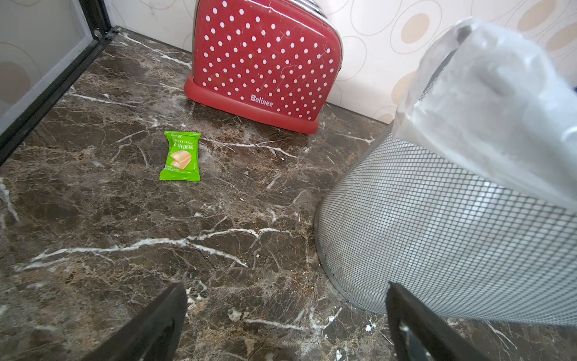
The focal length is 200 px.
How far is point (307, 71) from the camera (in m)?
0.350
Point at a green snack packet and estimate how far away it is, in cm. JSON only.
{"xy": [180, 156], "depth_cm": 31.3}
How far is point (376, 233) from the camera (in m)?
0.216
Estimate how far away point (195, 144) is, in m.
0.333
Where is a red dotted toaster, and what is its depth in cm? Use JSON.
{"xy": [265, 69], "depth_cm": 34.2}
